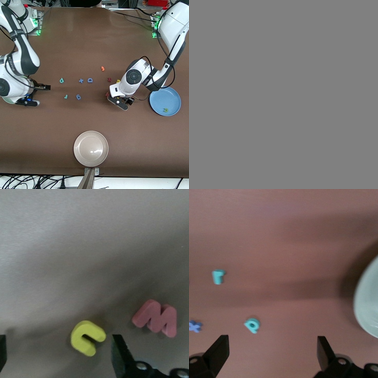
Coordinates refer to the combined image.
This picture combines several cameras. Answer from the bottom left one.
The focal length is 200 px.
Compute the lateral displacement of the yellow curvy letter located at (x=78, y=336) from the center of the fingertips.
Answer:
1.6 cm right
